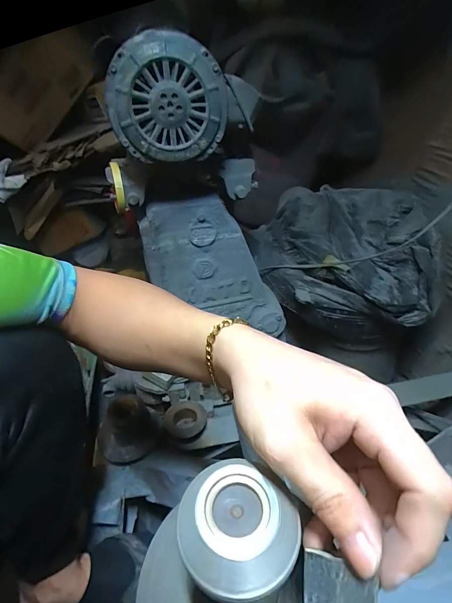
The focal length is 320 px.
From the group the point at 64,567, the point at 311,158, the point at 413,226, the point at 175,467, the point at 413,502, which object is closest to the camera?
the point at 413,502

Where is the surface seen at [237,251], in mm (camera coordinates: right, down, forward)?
(23, -99, 644)

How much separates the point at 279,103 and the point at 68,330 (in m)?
0.87

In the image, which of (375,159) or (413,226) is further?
(375,159)

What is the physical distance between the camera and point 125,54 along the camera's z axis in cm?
41.6

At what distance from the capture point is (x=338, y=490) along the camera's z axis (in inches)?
5.65

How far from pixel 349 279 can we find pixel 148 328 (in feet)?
1.80

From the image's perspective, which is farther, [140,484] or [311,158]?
[311,158]

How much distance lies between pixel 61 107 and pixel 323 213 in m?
0.76

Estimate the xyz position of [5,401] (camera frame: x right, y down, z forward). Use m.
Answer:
(-0.178, 0.081, 0.262)

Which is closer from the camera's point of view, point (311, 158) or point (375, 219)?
point (375, 219)

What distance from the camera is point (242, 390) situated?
0.583 feet

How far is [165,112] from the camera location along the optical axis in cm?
44.3

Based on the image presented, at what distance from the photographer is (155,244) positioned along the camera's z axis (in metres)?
0.59

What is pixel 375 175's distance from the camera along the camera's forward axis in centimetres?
108.4

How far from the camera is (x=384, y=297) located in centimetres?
69.7

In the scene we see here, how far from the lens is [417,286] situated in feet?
2.34

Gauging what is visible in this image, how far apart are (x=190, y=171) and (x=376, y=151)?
788 mm

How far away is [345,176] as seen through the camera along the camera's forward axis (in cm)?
111.1

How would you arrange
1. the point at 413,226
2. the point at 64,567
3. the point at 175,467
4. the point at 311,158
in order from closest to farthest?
the point at 64,567 → the point at 175,467 → the point at 413,226 → the point at 311,158

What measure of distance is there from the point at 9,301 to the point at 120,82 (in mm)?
326

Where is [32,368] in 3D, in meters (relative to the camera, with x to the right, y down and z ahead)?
(-0.163, 0.057, 0.273)

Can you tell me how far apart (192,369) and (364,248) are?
0.69 m
